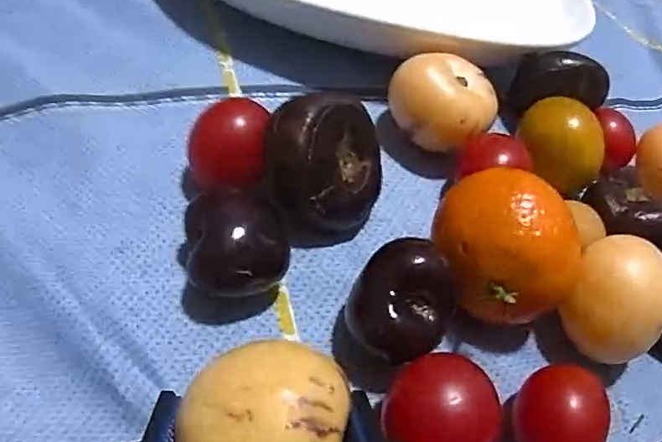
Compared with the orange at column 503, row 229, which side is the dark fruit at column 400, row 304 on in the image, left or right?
left
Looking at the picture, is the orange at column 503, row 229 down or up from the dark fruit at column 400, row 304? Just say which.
up
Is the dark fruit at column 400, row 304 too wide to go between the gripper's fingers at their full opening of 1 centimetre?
Yes
